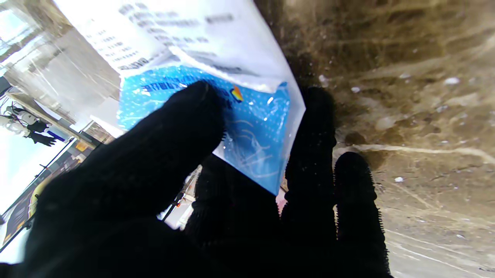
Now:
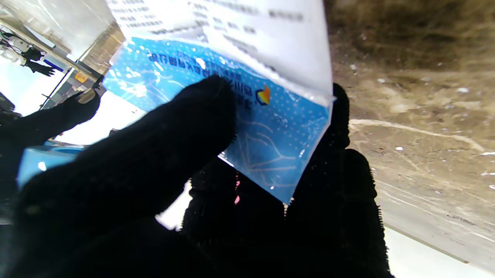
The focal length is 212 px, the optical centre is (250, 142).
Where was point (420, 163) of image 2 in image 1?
[428, 196]
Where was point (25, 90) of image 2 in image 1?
[23, 162]
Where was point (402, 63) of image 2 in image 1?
[373, 59]
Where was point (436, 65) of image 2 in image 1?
[411, 53]
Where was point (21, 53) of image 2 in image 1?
[27, 126]
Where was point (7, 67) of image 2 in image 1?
[10, 140]
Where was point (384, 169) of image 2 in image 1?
[389, 212]
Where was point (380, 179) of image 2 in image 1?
[388, 227]
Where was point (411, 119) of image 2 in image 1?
[402, 136]
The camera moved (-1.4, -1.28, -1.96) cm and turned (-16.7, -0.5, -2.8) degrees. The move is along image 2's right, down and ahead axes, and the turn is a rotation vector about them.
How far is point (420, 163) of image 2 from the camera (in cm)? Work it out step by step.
Match in image 1: (428, 196)
Lens distortion: small
Corrected for the turn = (428, 196) rotated by (16.7, 0.5, 2.8) degrees = (423, 142)
Shift in y = 142 - 163 = -21 px
Pixels from centre = 142 - 142 = 0 px
Depth = (focal length · move down - pixels from centre · move ahead) / shift = (212 · (-1.28) - 0 · (-1.96)) / (-21) = (-271.36 - 0) / (-21) = -271.36 / (-21) = 12.9 cm
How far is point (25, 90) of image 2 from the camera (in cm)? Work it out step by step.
Match in image 1: (23, 162)
Lens distortion: too large to triangulate
Depth ≈ 230.8 cm
